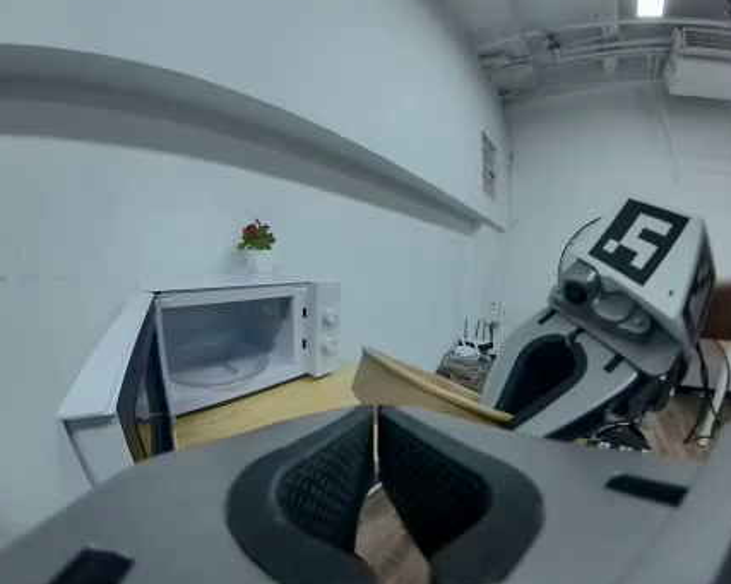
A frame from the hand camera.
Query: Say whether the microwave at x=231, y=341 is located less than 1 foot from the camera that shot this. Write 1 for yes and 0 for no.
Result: 0
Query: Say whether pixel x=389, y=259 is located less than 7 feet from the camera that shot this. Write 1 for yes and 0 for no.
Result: 1
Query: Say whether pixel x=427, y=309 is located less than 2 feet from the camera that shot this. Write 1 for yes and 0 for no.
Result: 0
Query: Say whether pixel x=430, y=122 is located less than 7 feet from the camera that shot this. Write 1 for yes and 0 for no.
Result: 1
